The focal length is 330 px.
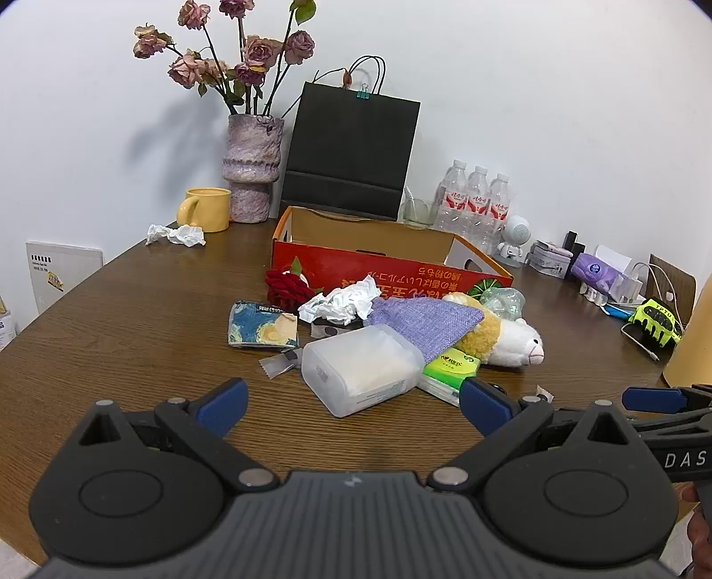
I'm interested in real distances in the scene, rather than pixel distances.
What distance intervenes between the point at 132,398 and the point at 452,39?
93.9cm

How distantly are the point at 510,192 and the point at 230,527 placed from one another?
94.8cm

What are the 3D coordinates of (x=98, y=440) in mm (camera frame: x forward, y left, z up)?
(68, 74, -41)

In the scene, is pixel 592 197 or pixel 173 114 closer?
pixel 173 114

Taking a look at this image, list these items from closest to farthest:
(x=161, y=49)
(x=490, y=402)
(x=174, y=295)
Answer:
1. (x=490, y=402)
2. (x=174, y=295)
3. (x=161, y=49)

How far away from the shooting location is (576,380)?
34.9 centimetres

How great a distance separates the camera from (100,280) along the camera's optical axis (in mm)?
357

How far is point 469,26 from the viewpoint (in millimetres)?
603

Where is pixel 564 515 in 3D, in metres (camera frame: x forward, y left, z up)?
(0.041, -0.038, -0.039)

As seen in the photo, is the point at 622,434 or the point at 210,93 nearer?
the point at 622,434

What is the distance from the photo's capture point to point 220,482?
0.056 meters

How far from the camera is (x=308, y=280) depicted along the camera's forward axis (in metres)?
0.403

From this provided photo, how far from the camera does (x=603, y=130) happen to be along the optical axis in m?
0.710

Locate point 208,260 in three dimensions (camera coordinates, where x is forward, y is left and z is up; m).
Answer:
(0.480, 0.227, 0.059)

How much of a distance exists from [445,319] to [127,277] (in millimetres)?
412

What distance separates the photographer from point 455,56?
64.5cm

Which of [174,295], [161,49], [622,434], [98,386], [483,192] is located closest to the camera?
[622,434]

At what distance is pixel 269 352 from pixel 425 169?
2.161ft

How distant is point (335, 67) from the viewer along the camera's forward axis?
2.153 ft

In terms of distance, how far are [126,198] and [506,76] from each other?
1.089m

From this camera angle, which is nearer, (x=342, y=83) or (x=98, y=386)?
(x=98, y=386)

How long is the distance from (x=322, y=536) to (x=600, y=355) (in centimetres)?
56.3

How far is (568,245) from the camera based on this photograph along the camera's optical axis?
85.7 cm
